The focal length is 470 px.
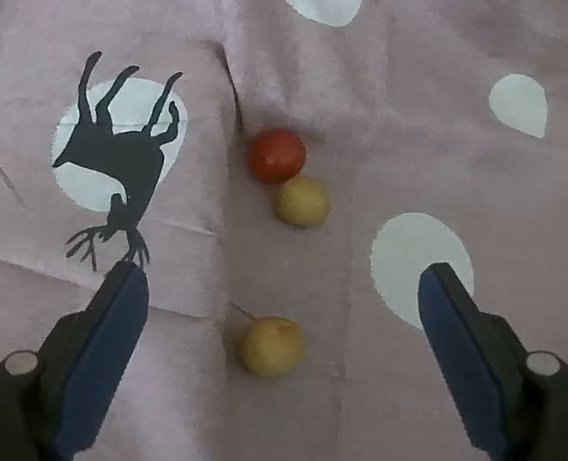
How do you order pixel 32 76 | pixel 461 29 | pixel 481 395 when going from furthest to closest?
pixel 461 29, pixel 32 76, pixel 481 395

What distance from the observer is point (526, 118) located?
1.074 feet

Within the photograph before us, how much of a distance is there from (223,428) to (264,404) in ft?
0.117

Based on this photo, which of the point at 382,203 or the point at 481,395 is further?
the point at 382,203

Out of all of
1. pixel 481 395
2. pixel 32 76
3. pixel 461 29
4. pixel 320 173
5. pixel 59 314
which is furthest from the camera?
pixel 461 29

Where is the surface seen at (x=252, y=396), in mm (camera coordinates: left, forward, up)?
(14, 192, -72)

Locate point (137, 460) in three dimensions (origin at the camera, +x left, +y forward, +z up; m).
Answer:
(0.057, 0.164, -0.094)

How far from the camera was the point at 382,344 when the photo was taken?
22.4cm

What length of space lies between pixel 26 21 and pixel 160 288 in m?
0.148

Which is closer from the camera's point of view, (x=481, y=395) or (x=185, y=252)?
(x=481, y=395)

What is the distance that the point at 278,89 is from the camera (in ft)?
0.740

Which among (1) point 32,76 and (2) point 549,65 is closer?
(1) point 32,76

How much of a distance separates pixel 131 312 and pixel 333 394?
129mm

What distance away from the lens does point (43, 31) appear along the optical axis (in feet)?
0.642

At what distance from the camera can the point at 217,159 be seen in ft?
0.662

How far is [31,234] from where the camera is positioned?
7.41 inches

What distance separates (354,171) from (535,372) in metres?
0.198

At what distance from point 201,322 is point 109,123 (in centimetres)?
10.9

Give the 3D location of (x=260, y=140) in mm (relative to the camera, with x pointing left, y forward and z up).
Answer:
(12, 233, 45)

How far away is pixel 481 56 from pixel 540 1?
0.062 metres

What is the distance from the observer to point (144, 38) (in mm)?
215

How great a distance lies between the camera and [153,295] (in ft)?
0.590

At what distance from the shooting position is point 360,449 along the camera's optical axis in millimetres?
196
